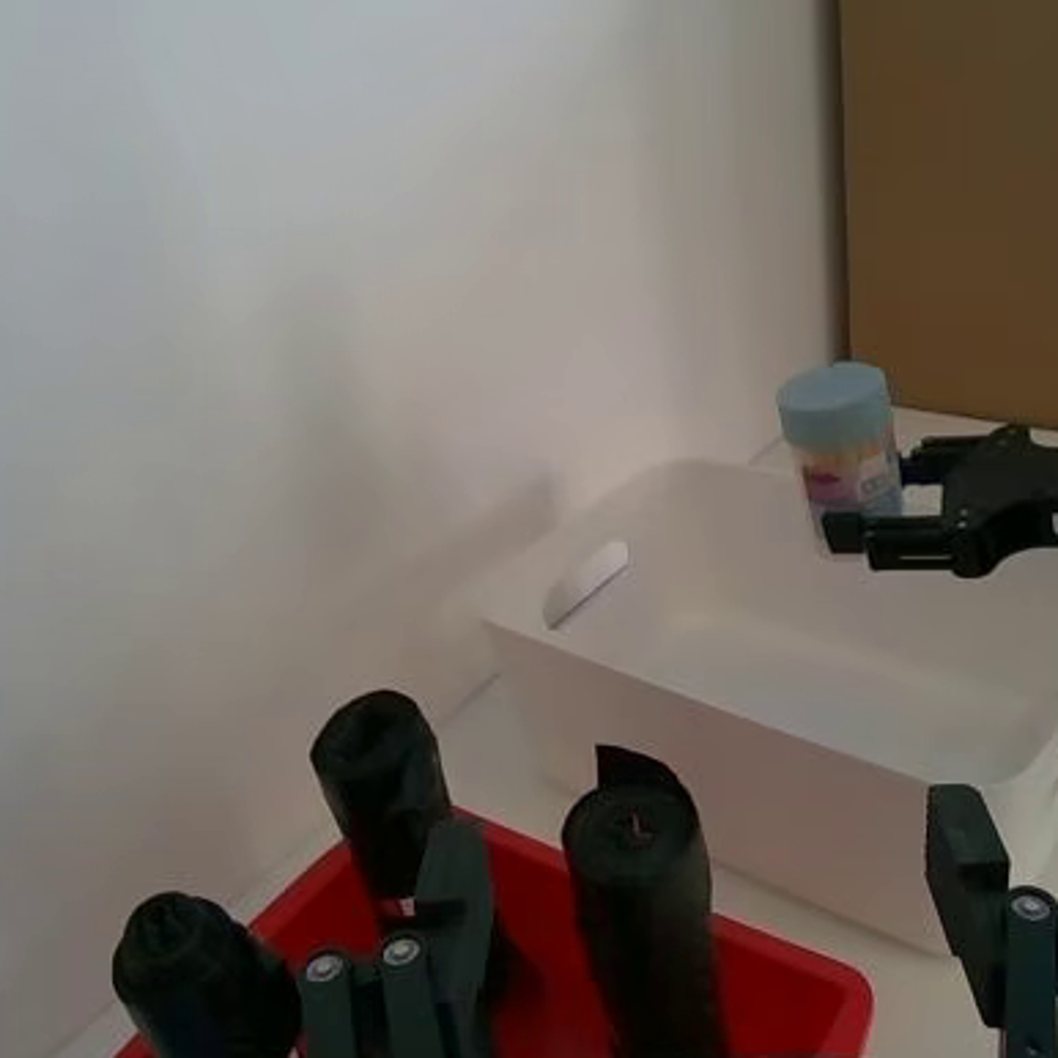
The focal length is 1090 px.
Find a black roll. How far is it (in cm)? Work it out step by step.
Location: (637, 848)
Edges: (580, 918), (709, 893)
Size in pixels = sqrt((709 - 580)^2 + (918 - 893)^2) = 131 px
Real size ≈ 4.2 cm
Depth = focal length * real size / size in pixels = 1090 * 4.2 / 131 = 34.9 cm
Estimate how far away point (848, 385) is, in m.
0.485
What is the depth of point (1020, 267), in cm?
87.9
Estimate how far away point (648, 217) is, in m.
0.744
